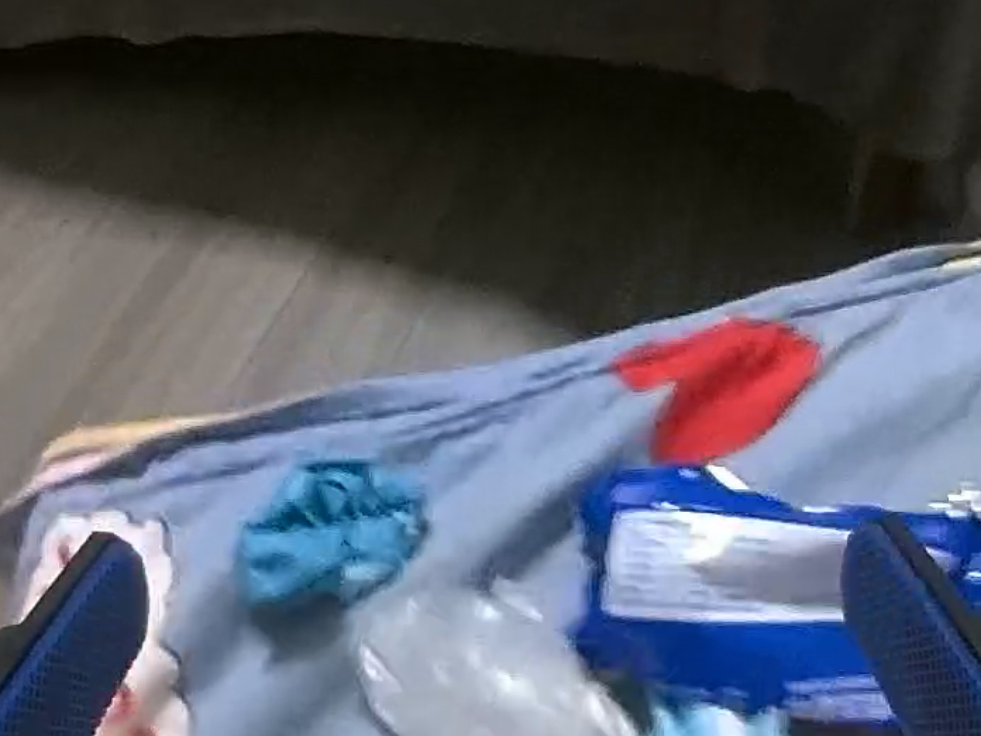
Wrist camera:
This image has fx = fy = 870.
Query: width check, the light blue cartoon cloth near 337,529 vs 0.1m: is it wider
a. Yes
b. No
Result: b. No
